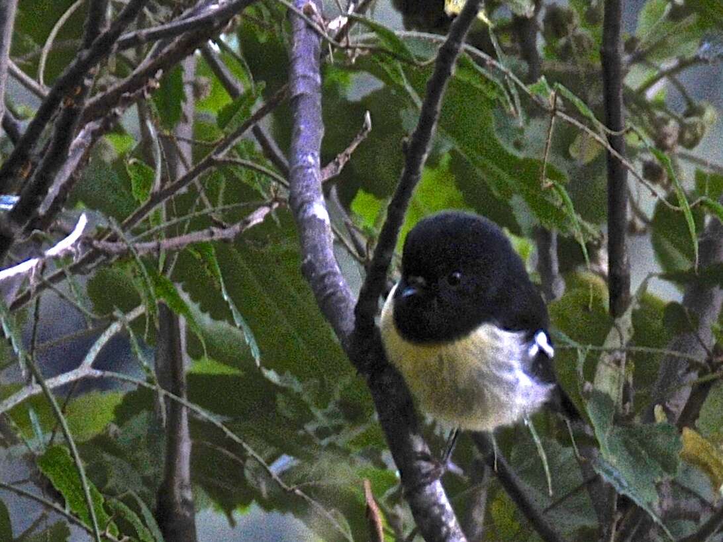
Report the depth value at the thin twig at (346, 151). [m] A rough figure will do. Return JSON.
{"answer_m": 0.44}
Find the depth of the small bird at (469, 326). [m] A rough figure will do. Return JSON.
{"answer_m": 0.50}
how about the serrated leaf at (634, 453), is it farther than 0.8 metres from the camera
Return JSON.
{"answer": false}
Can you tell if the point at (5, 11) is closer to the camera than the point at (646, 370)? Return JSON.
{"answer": true}
